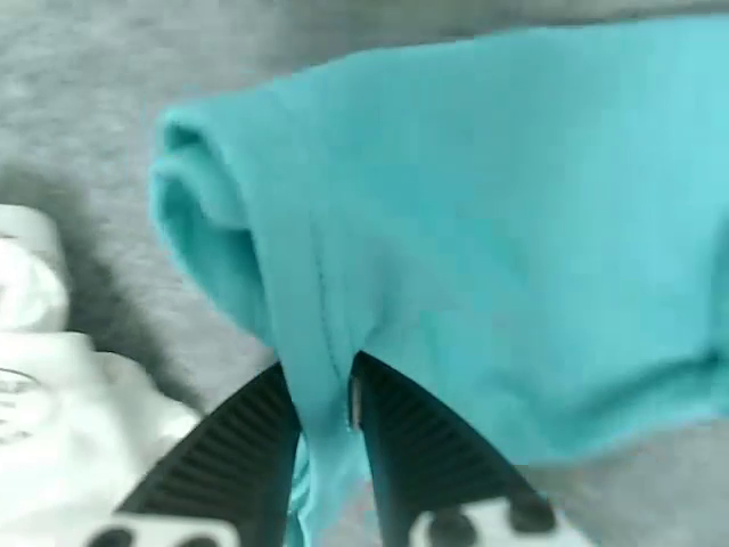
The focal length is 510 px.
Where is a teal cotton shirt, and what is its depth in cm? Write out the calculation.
Position in the image: (490, 213)
Edge pixels: (420, 47), (541, 463)
Size in pixels = √((541 - 420)² + (463 - 47)²) = 433 px
Real size ≈ 14.5 cm
Distance = focal length × real size / size in pixels = 510 × 14.5 / 433 = 17.1 cm
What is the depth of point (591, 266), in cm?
16.0
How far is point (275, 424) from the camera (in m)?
0.104
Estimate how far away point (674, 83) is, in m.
0.144
